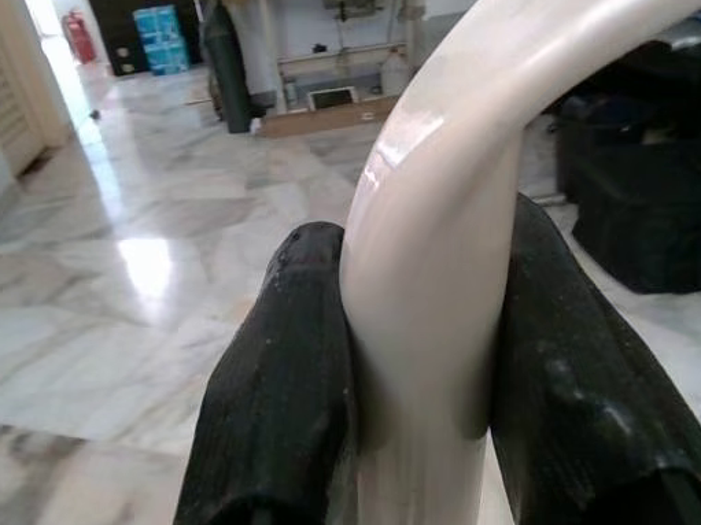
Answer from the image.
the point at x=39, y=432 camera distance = 1136mm.
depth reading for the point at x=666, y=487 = 84mm.
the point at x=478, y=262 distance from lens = 61mm.
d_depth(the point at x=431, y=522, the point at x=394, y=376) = 20mm.
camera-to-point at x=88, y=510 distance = 968mm.
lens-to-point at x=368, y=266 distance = 64mm.
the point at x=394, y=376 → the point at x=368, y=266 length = 15mm.
